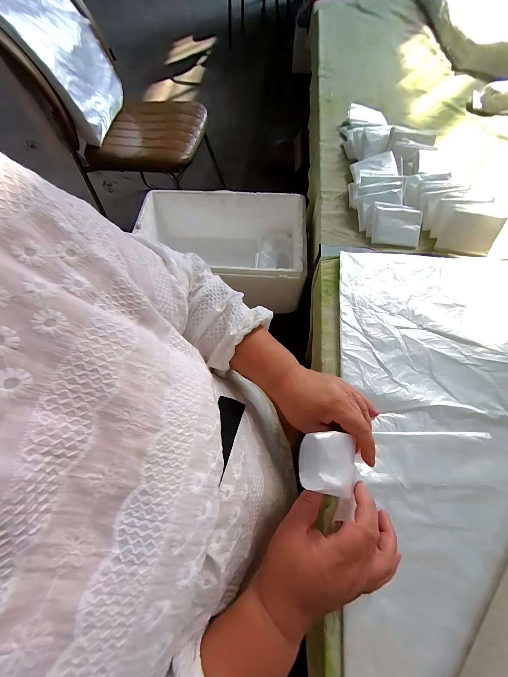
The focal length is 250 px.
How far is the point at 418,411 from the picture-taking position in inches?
13.75

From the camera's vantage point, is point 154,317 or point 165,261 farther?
point 165,261

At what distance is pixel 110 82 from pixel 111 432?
129.1 centimetres

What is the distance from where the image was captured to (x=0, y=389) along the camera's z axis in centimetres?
12.8

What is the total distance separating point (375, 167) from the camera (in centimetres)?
53.7

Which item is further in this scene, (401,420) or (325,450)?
(401,420)

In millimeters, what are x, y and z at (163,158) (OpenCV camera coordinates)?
(-333, -661, 922)

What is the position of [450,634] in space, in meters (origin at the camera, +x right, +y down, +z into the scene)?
(0.198, 0.299, 0.254)

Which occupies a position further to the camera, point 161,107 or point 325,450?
point 161,107

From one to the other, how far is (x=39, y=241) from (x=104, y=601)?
0.215 metres

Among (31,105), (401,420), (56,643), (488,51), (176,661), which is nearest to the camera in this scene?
(56,643)

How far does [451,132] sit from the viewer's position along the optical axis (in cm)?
61.7

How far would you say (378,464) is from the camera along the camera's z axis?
324mm

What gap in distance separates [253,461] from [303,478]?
3.59 inches

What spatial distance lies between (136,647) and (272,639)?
14.3 cm

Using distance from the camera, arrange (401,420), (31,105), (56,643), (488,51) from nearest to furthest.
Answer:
(56,643), (401,420), (488,51), (31,105)

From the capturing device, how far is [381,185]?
1.621 ft

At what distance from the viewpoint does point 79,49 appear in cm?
77.8

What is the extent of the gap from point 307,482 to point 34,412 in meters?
0.210

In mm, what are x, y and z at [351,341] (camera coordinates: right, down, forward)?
(155, 5, 397)

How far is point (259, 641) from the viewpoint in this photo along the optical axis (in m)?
0.222

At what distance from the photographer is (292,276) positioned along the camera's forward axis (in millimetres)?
535
